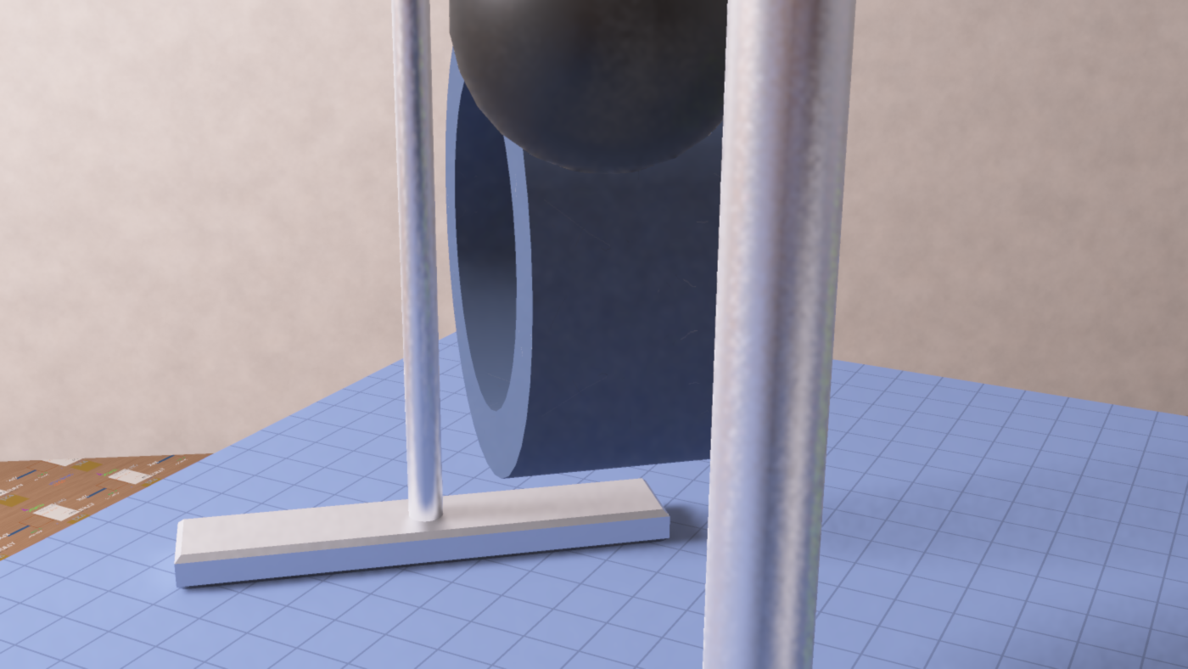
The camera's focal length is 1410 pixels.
The depth of point x=1174, y=646 is 414 mm.
Of point x=575, y=132 and point x=550, y=426, nearest the camera position is point x=575, y=132.
The depth of point x=529, y=368 exceeds that of point x=690, y=141 by 81 mm.
Of point x=462, y=338 and point x=57, y=340, the more distant from the viewpoint is point x=57, y=340.
Going straight from point x=550, y=426 to point x=462, y=338 covers 76 mm.
